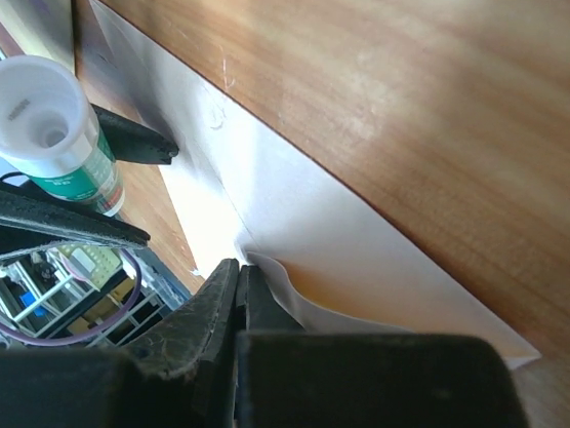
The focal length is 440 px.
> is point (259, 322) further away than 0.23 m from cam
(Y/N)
N
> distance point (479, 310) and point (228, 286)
approximately 0.066 m
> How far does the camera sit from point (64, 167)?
approximately 0.082 m
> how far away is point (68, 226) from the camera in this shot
approximately 0.106 m
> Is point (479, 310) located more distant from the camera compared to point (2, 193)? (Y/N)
N
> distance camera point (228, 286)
approximately 0.115 m
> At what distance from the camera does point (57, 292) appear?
approximately 3.827 m
